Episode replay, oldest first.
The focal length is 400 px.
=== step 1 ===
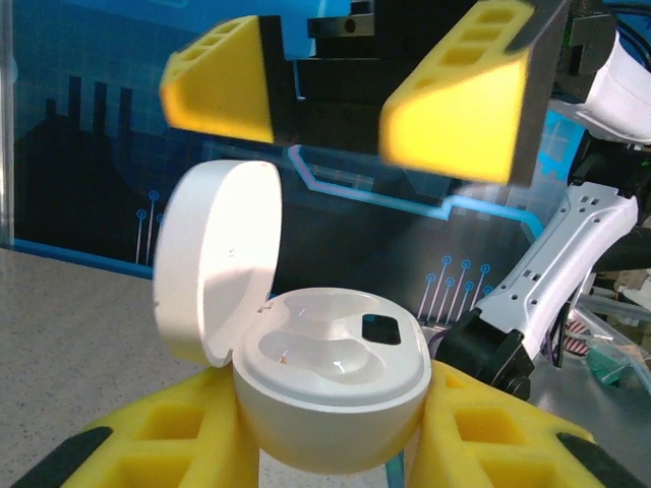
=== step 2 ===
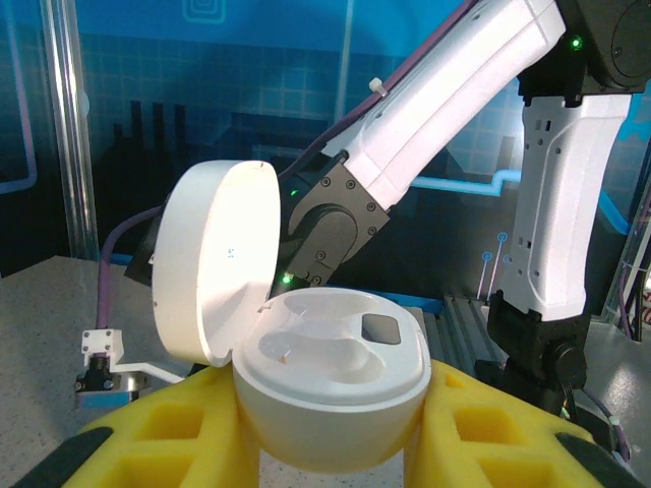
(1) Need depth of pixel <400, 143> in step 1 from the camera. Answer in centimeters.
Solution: 9.7 centimeters
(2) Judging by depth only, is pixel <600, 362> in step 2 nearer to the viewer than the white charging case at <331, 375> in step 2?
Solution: No
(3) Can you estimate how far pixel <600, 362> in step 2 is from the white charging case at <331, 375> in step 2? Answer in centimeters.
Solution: 66.4 centimeters
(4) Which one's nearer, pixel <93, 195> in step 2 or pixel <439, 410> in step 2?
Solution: Pixel <439, 410> in step 2
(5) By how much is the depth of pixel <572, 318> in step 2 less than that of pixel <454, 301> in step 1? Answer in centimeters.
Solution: 36.7 centimeters
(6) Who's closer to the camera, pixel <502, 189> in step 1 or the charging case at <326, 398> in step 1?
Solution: The charging case at <326, 398> in step 1
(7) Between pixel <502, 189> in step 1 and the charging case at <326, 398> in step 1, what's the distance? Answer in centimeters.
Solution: 69.3 centimeters
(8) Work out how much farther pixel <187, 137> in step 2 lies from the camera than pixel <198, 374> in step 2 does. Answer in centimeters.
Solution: 65.0 centimeters
